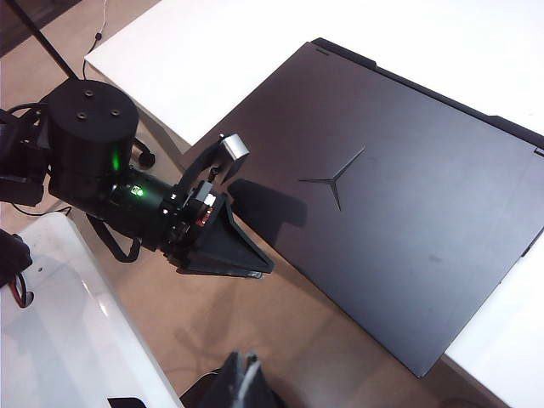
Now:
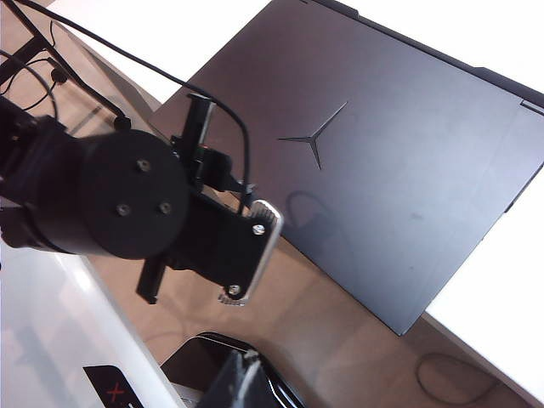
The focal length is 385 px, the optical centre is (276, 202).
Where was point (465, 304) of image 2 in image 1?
[483, 347]
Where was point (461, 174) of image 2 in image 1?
[476, 218]
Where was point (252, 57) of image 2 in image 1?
[276, 104]
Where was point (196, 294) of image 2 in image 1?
[212, 329]
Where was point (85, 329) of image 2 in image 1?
[110, 360]
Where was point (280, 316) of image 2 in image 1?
[295, 354]
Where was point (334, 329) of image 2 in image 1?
[351, 370]
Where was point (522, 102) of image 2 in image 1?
[536, 150]
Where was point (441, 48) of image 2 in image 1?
[455, 97]
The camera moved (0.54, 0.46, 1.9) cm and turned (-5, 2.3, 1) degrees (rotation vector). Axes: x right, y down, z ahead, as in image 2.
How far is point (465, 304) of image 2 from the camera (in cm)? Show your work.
Same point in image 1: (483, 347)
Lens distortion: small
Corrected for the turn = (483, 347) rotated by (5, -2.3, -1) degrees = (460, 304)
Disparity in x = 460 − 465 = -5 px, too small to triangulate
Depth ≈ 31.8 cm
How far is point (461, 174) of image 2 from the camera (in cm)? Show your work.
Same point in image 1: (476, 218)
Lens distortion: small
Corrected for the turn = (476, 218) rotated by (5, -2.3, -1) degrees = (457, 181)
Disparity in y = 181 − 174 = 7 px, too small to triangulate
Depth ≈ 34.1 cm
